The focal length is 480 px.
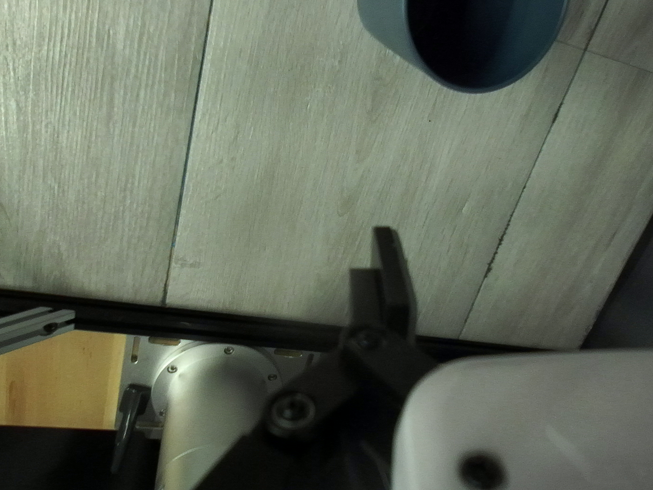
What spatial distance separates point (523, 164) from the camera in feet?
1.477

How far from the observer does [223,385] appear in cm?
42.4

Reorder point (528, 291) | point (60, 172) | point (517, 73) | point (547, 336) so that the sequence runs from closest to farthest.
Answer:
point (517, 73)
point (60, 172)
point (528, 291)
point (547, 336)

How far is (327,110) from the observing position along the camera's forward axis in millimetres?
396

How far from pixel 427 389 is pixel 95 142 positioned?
36.8cm

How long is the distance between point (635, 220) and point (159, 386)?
515mm

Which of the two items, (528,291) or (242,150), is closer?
(242,150)

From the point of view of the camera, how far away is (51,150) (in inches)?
14.64

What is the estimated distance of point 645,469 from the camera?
2.54 inches

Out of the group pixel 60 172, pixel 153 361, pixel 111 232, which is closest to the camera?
pixel 60 172

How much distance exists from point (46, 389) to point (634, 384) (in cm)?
51.3

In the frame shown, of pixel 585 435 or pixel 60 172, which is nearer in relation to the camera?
pixel 585 435

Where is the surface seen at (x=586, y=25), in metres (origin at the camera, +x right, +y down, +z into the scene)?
(0.218, -0.184, 0.402)

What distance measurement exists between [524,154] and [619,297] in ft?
0.772

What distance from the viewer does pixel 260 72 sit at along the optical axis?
373 mm

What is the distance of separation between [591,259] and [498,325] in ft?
0.397

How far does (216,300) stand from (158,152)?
14.5cm

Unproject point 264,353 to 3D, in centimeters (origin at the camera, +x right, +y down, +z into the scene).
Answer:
(-6.2, 10.9, 49.1)

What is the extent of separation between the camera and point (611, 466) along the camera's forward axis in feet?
0.213

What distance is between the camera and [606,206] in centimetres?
48.9

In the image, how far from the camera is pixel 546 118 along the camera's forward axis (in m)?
0.434

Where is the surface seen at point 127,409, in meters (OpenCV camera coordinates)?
(-0.192, 0.159, 0.476)

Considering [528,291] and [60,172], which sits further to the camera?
[528,291]
